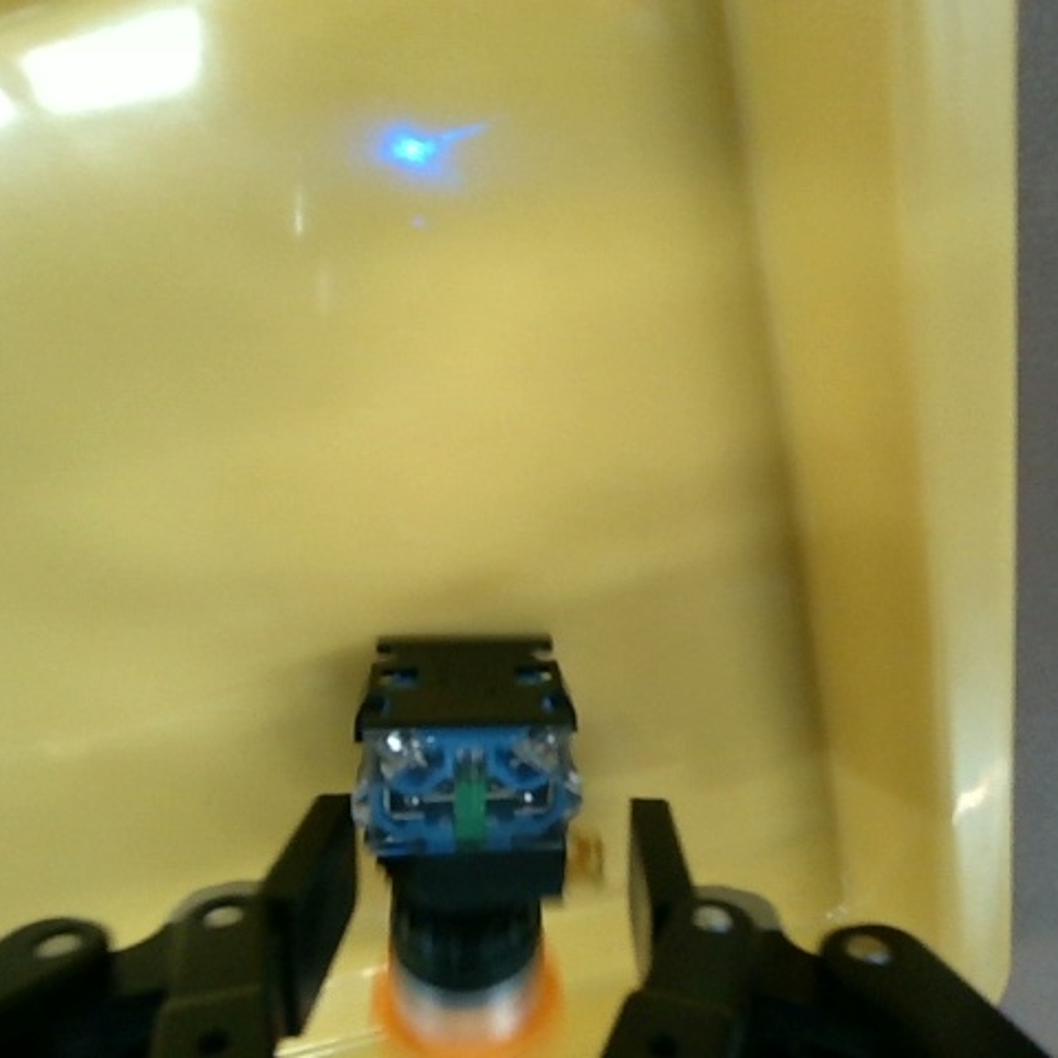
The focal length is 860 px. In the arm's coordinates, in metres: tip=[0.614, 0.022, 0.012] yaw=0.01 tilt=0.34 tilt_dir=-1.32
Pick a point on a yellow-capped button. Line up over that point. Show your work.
Yellow-capped button: pixel (468, 772)
Spot straight below the gripper: (498, 842)
Error right in the picture ≈ -0.005 m
Error up in the picture ≈ 0.030 m
Picture right, in the arm's axes = (cos(yaw), sin(yaw)) = (cos(0.01), sin(0.01)) = (1.000, 0.010)
Picture up, in the arm's axes = (-sin(yaw), cos(yaw)) = (-0.010, 1.000)
Move = error right * picture right + error up * picture up = -0.005 * (1.000, 0.010) + 0.030 * (-0.010, 1.000) = (-0.005, 0.030) m
New position = tip + move = (0.614, 0.022) + (-0.005, 0.030) = (0.609, 0.052) m
Distance to move = sqrt((-0.005)^2 + 0.030^2) = 0.030 m
Already lined up (within 0.02 m)? 0.030 >= 0.02, so no
